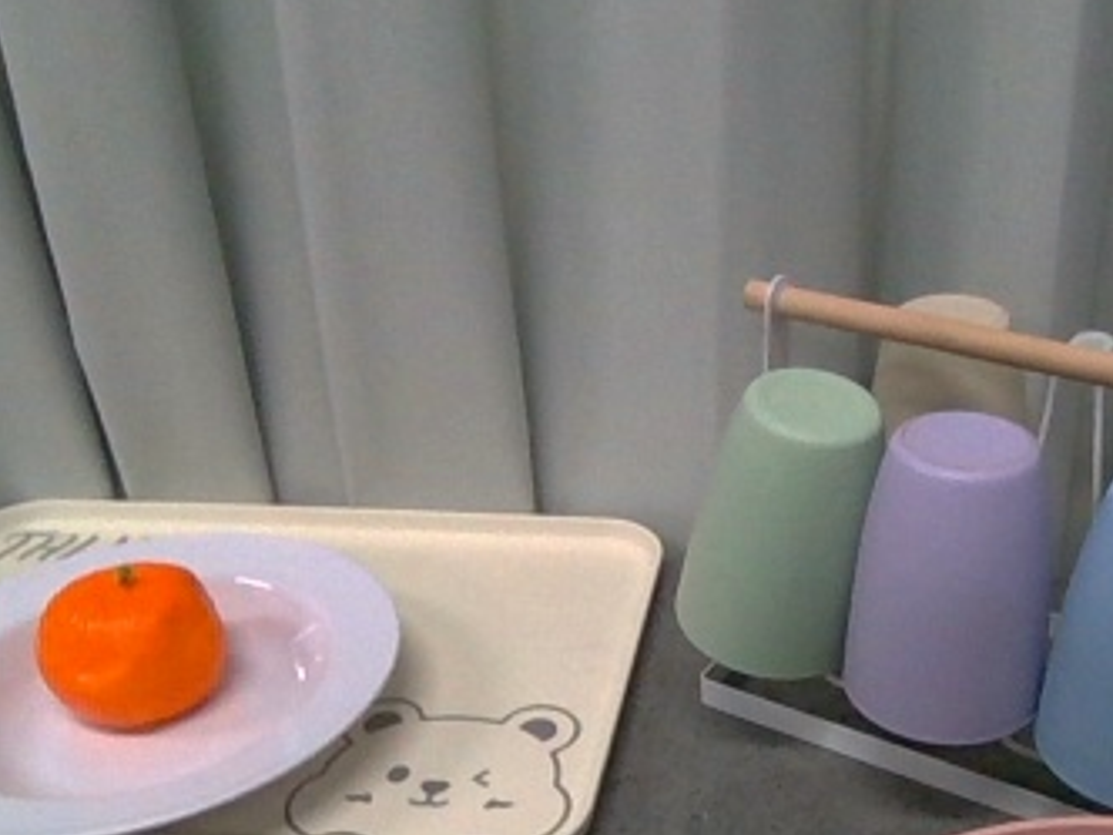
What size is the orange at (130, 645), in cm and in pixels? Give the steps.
Real span ≈ 7.1 cm
Edge pixels: (130, 565), (130, 729)
Apparent span = 729 - 565 = 164 px
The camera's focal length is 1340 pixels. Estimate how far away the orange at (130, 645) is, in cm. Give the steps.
Distance from the camera = focal length × real span / apparent span = 1340 × 7.1 / 164 = 58.0 cm
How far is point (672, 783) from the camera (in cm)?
56.1
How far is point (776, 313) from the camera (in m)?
0.570
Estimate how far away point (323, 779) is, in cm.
55.8
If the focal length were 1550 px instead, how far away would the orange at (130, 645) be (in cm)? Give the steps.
Distance from the camera = focal length × real span / apparent span = 1550 × 7.1 / 164 = 67.1 cm
